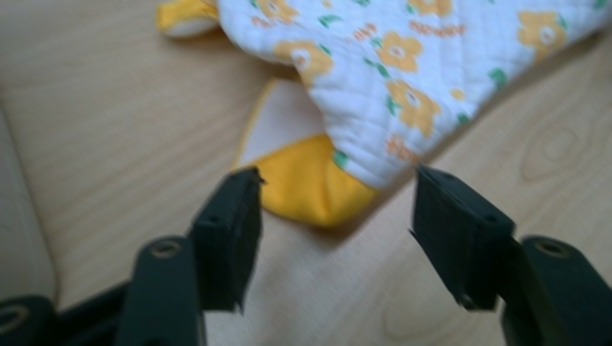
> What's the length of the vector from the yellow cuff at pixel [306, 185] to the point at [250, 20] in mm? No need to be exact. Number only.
94
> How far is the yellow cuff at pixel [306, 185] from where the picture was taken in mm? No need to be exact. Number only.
135
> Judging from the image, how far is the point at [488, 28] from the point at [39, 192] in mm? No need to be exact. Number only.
241
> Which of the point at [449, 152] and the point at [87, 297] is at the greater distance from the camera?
point at [449, 152]
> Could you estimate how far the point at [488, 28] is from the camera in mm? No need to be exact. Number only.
163
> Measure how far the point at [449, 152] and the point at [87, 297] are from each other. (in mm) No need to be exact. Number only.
175
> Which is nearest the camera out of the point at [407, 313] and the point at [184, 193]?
point at [407, 313]
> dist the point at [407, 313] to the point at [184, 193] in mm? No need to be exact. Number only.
111
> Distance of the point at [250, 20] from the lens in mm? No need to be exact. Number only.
163
